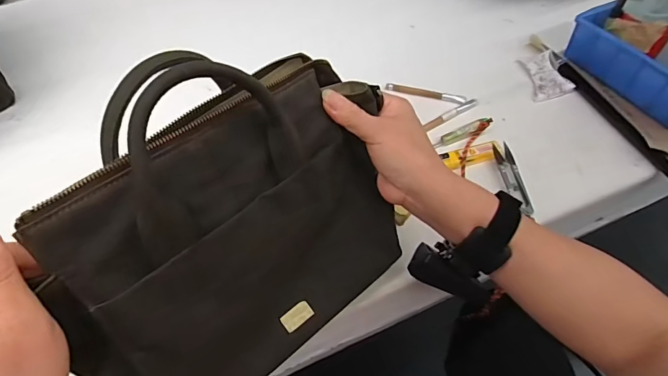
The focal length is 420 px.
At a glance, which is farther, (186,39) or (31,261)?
(186,39)

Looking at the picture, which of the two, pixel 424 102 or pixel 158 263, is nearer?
pixel 158 263

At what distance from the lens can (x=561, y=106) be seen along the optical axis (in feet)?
1.83

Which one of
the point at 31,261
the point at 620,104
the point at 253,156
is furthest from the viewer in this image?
the point at 620,104

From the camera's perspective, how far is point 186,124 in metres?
0.28

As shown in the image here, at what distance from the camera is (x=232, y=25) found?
0.78 metres

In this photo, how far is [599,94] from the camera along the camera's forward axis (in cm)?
56.6

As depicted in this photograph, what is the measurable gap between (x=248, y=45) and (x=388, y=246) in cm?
52.5

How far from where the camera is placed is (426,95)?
57.9cm

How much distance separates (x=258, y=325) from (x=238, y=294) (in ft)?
0.12

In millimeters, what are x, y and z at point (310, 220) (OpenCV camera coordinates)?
(-21, 29, 365)

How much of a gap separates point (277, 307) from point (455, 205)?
6.78 inches

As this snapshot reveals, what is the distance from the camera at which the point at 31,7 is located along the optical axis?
74.8 cm

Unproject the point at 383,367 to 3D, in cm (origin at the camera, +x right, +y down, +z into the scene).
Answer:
(12.0, 43.6, 100.5)

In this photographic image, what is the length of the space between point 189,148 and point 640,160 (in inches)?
20.09

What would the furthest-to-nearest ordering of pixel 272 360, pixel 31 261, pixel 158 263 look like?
pixel 272 360
pixel 158 263
pixel 31 261

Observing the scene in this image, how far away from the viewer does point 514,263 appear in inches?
13.42

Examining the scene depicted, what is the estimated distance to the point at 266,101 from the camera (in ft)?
0.98

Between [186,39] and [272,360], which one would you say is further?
[186,39]

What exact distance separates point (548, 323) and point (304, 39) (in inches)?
24.27

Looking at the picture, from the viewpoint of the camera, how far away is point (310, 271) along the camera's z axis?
0.37 m

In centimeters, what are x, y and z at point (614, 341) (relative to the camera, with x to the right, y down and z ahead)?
(21.3, 11.7, 31.8)

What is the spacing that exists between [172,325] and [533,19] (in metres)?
0.65
